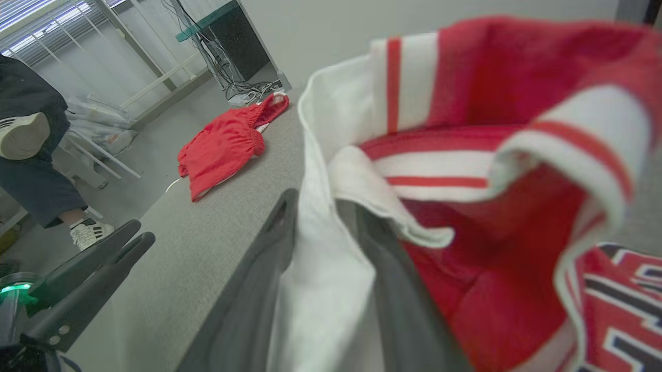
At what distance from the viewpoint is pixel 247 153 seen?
0.33m

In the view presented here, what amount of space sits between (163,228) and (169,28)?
3.01 m

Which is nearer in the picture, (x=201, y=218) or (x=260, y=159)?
(x=201, y=218)

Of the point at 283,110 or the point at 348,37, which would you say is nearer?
the point at 283,110

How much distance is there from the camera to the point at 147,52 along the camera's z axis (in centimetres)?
243.0

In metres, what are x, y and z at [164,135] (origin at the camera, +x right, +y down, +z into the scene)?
(-1.425, -0.408, 2.141)

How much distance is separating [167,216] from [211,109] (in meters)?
2.07

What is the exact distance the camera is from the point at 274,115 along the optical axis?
436 mm

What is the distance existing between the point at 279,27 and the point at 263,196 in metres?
0.81

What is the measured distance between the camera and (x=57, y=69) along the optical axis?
1930mm

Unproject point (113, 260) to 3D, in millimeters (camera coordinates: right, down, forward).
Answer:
(-149, 53, 167)

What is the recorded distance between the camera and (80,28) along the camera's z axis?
6.626 feet

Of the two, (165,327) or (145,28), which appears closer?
(165,327)

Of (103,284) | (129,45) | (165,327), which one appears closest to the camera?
(103,284)

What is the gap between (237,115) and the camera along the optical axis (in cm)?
41.8

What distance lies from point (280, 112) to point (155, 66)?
112.66 inches

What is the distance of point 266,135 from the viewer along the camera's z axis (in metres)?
0.40

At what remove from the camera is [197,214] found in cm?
32.4

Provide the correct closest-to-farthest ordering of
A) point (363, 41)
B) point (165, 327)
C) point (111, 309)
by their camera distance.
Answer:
point (165, 327) < point (111, 309) < point (363, 41)

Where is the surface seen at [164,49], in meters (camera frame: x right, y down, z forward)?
(-1.693, -1.354, 2.516)

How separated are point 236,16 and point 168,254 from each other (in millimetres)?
2122

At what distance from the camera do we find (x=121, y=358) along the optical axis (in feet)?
0.75
